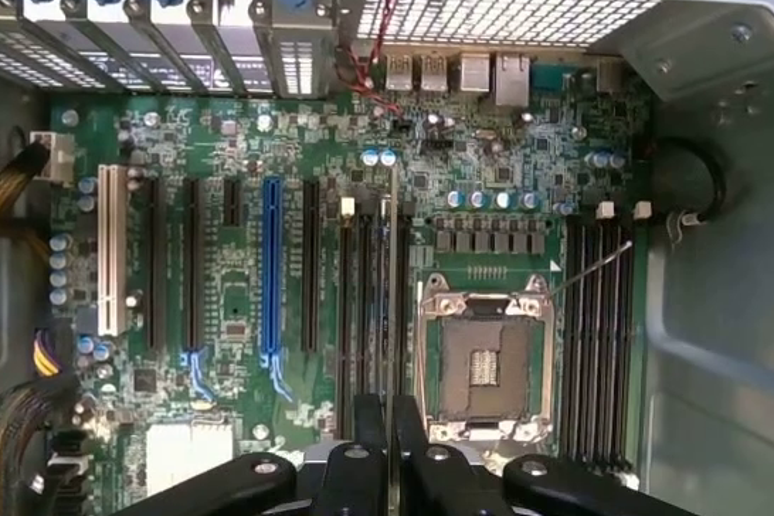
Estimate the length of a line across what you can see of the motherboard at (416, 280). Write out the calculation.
Actual size ≈ 32.0 cm
Endpoints: (52, 308), (644, 264)
Size in pixels = √((644 − 52)² + (308 − 264)²) = 594 px
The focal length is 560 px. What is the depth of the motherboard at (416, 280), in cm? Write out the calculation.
Depth = focal length × actual size / size in pixels = 560 × 32.0 / 594 = 30.2 cm
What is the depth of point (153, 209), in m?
0.283
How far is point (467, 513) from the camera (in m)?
0.084
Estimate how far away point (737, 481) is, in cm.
24.1
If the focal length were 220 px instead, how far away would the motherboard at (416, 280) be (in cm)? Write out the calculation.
Depth = focal length × actual size / size in pixels = 220 × 32.0 / 594 = 11.9 cm
